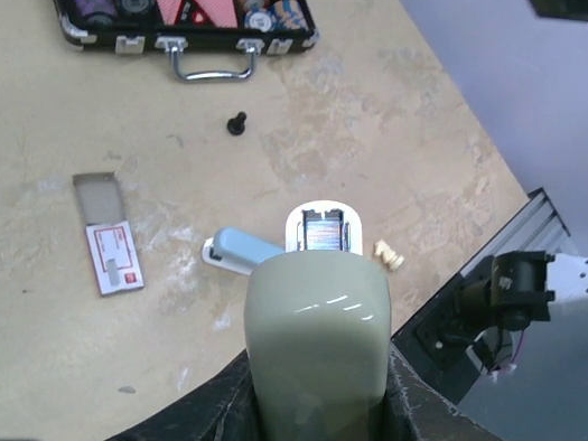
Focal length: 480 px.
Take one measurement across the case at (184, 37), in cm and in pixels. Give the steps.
Physical size ≈ 29.3 cm
Endpoints: (65, 37), (318, 37)
Apparent size = 318 - 65 = 253 px
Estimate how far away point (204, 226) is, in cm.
52.4
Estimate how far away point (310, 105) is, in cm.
64.1
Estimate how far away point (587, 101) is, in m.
0.708
